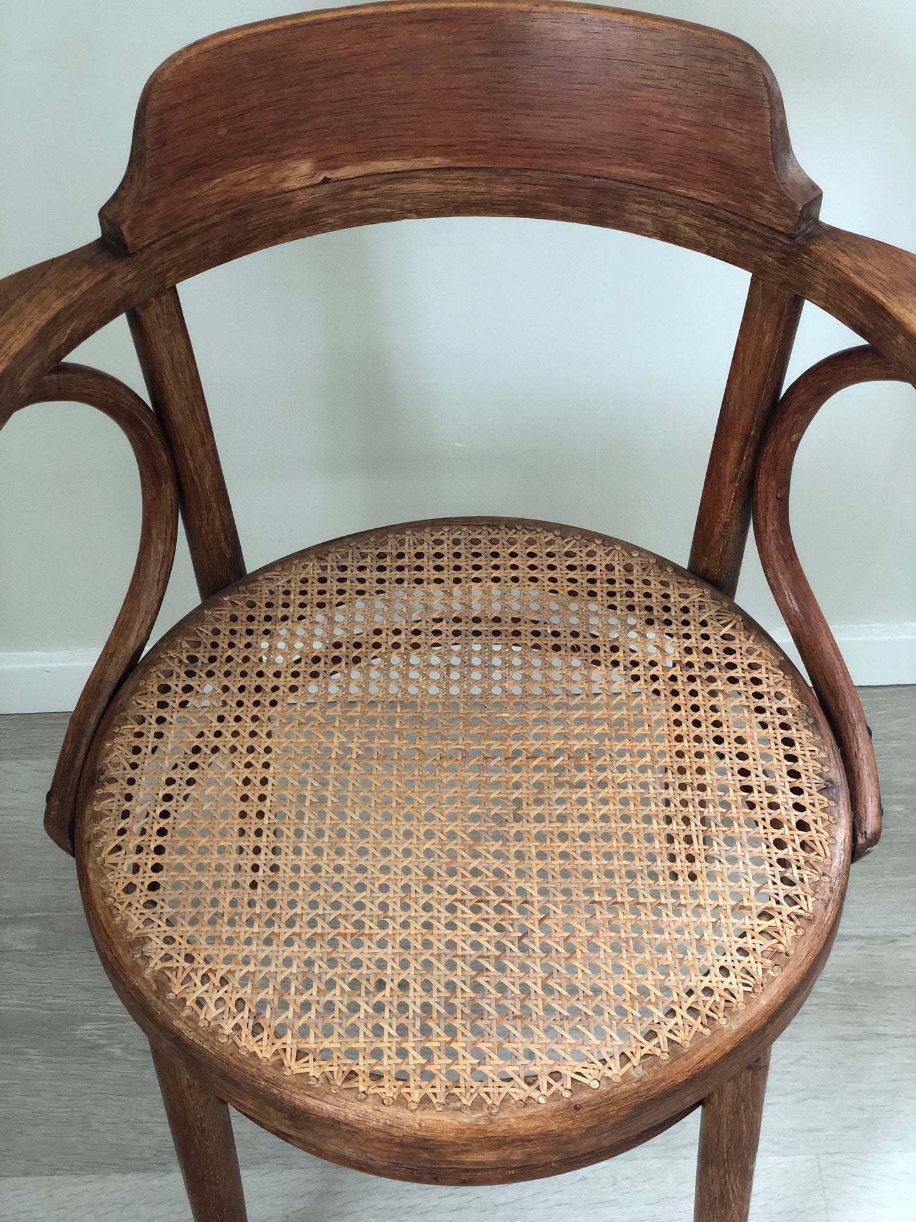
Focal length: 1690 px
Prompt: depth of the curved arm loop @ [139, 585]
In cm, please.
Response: 91.0 centimeters

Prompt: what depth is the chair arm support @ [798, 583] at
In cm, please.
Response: 90.3 centimeters

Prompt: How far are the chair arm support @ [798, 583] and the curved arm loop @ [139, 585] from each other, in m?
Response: 0.353 meters

